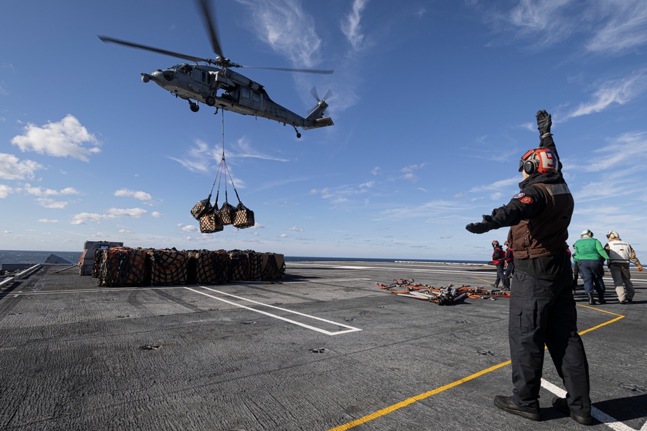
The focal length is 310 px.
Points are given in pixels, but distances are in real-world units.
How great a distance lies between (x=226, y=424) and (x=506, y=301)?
9123 millimetres

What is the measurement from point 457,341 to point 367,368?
6.40ft

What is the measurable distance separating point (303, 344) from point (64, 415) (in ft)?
8.83

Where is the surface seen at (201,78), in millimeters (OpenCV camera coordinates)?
(-6466, -7291, 17074)

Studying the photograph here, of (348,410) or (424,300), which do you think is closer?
(348,410)

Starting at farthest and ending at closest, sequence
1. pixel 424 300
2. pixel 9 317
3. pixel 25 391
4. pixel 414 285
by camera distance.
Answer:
pixel 414 285
pixel 424 300
pixel 9 317
pixel 25 391

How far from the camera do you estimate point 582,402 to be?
2416mm

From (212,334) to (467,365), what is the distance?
384cm

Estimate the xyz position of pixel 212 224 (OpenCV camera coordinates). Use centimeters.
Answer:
(-609, 52, 1769)

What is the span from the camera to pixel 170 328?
5.66 metres

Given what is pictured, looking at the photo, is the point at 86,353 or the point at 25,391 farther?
the point at 86,353

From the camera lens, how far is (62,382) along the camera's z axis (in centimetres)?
327

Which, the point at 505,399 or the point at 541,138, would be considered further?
the point at 541,138

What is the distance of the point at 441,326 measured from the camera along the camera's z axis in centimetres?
581

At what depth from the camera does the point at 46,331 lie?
17.4ft

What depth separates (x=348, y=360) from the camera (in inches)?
153

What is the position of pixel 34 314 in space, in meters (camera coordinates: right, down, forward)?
(-5.92, 2.03, 6.77)

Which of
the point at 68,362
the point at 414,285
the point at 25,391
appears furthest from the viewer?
the point at 414,285

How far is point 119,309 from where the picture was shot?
7.45 m

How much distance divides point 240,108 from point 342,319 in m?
16.2

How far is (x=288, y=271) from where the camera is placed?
2665 centimetres

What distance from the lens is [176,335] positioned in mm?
5157

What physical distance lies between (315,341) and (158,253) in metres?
10.9
